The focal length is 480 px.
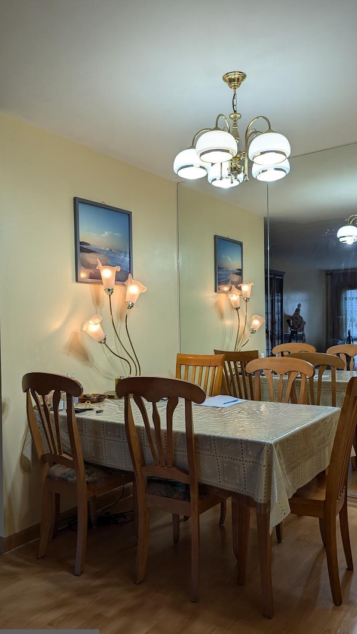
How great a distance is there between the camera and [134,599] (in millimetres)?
2157

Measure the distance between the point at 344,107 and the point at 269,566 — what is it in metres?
2.48

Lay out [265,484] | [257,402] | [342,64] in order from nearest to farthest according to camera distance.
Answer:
[265,484], [342,64], [257,402]

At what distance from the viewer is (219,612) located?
2.03 m

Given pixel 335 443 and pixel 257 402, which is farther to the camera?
pixel 257 402

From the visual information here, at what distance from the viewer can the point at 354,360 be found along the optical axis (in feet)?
11.4

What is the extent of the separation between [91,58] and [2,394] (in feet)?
5.99

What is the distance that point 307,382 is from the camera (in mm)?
3707

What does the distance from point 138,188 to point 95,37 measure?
179 centimetres

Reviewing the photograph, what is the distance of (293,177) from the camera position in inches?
145

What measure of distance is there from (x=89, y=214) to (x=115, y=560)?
220 centimetres

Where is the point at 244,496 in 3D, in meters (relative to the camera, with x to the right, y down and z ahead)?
(0.29, 0.78, 2.08)

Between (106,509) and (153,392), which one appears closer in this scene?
(153,392)

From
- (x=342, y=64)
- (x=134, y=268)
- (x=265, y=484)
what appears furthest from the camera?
(x=134, y=268)

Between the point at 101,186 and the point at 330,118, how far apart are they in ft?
5.28

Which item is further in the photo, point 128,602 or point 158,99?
point 158,99

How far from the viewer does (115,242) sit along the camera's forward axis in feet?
11.8

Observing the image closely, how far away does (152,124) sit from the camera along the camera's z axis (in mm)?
3030

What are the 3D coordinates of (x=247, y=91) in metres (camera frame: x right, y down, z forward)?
(0.37, -1.22, 2.60)

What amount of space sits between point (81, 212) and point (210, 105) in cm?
111

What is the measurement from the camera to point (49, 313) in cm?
307

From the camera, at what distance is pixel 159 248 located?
4.10 m

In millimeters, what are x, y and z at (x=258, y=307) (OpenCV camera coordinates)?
(656, -80, 3938)
